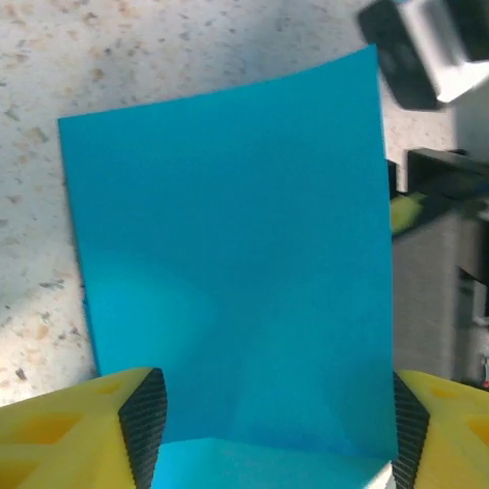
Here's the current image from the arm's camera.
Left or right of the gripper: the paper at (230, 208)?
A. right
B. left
B. left
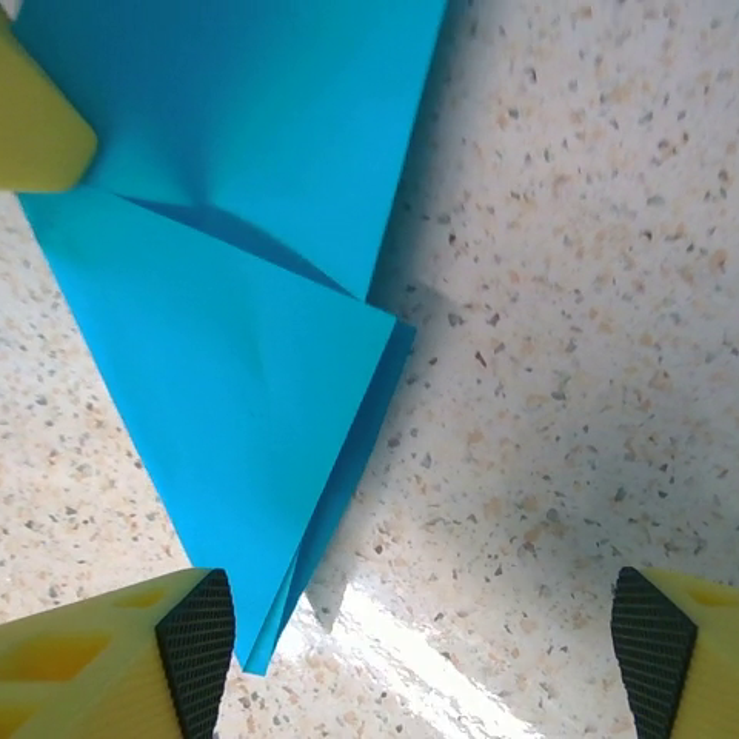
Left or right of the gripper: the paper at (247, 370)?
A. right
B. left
B. left
